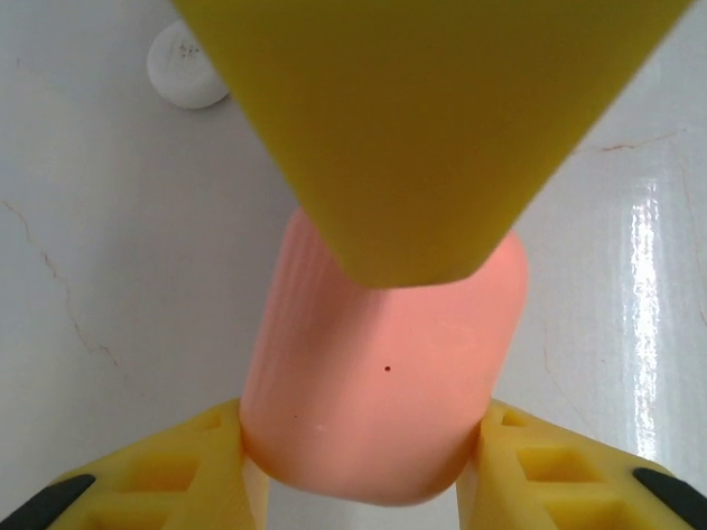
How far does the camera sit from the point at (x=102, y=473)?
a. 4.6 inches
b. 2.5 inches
b. 2.5 inches
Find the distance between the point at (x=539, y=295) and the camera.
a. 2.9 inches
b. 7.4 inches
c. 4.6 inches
b. 7.4 inches
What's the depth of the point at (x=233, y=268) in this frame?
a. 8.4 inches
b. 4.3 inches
a. 8.4 inches
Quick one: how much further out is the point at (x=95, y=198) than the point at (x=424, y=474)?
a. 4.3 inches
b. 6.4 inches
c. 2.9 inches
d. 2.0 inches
b. 6.4 inches
